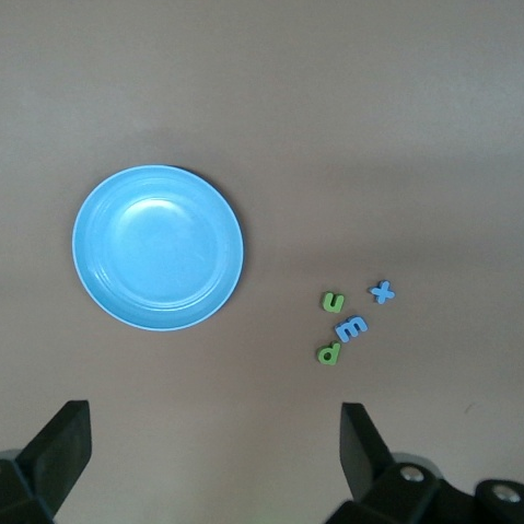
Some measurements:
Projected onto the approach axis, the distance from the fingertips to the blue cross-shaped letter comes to 367 mm.
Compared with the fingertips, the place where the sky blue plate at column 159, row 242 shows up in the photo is higher.
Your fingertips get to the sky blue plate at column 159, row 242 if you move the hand 90 mm to the left, 60 mm up and 355 mm forward.
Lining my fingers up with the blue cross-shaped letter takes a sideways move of 184 mm to the right.
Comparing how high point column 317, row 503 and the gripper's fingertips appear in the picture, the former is lower.
